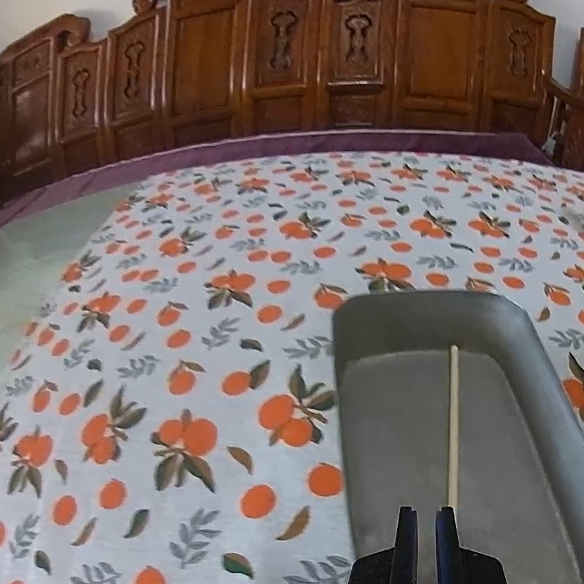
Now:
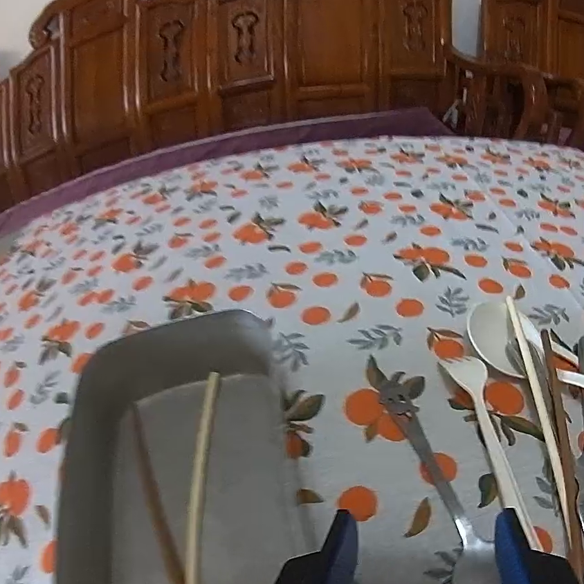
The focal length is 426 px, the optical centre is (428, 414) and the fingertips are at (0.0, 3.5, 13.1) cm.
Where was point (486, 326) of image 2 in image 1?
out of view
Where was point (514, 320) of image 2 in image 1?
out of view
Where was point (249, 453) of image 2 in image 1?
[491, 421]
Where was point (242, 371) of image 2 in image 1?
[466, 349]
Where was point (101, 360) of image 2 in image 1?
[348, 310]
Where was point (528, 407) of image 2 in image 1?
out of view
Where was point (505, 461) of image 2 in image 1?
out of view
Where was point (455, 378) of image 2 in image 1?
out of view
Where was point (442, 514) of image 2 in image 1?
out of view
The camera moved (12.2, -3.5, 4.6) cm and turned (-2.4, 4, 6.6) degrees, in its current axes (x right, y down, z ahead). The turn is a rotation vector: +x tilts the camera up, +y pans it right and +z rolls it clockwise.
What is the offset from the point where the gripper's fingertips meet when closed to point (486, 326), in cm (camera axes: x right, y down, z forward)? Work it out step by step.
Match in image 1: out of view, so can't triangulate
Estimated depth ≈ 28.2 cm
Right of the camera = (x - centre x) × depth / focal length = (486 - 428) × 28.2 / 426 = 3.8 cm
Down from the camera = (y - centre y) × depth / focal length = (326 - 414) × 28.2 / 426 = -5.8 cm
Offset = (right, down, depth) - fingertips = (3.8, -5.8, 28.2) - (0.0, 3.5, 13.1) = (3.8, -9.3, 15.1) cm
Between the fingers? no
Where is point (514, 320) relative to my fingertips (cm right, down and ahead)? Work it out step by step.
Match in image 1: out of view, so can't triangulate
Estimated depth ≈ 28.2 cm
Right of the camera ≈ 5.9 cm
Down from the camera ≈ -6.4 cm
Offset = (right, down, depth) - fingertips = (5.9, -6.4, 28.2) - (0.0, 3.5, 13.1) = (5.9, -9.9, 15.1) cm
Between the fingers? no
